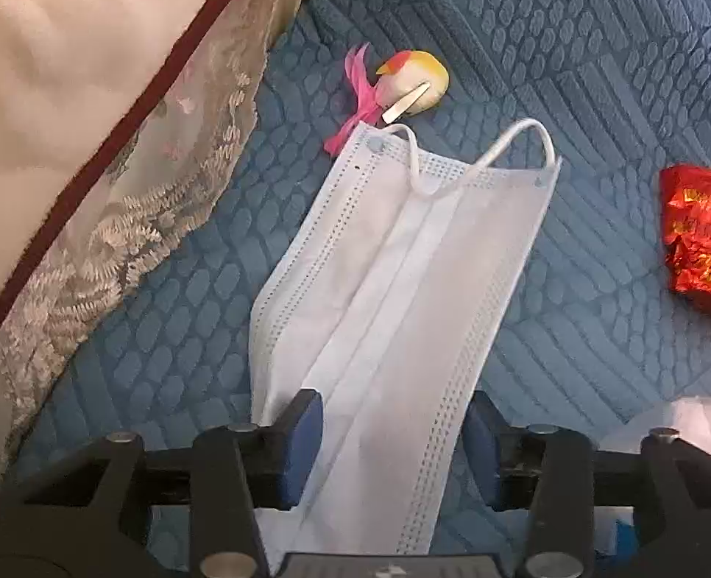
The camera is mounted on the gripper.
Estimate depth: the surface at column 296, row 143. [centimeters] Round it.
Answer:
~24 cm
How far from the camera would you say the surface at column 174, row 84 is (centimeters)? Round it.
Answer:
~15 cm
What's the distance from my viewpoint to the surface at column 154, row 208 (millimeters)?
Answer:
~177 mm
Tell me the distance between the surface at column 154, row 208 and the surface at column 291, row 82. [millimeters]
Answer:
~112 mm
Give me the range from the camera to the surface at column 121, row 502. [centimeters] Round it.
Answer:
~7 cm
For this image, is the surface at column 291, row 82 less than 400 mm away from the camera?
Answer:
yes
